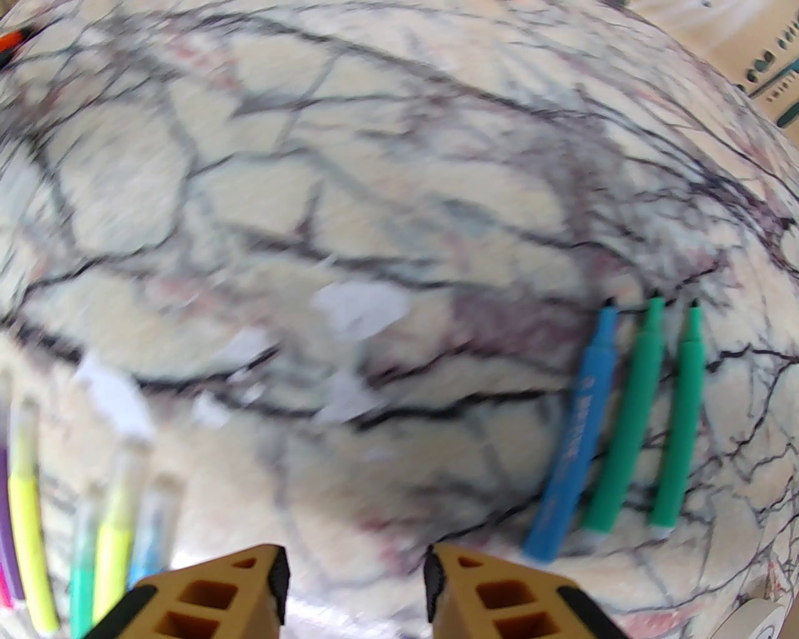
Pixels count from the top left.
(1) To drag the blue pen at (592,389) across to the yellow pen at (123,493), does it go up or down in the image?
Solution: Down
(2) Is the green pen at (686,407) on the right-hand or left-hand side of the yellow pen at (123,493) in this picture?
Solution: Right
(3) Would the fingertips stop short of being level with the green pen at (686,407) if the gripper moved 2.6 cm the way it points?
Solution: Yep
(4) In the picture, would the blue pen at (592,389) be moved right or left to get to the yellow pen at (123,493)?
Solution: Left
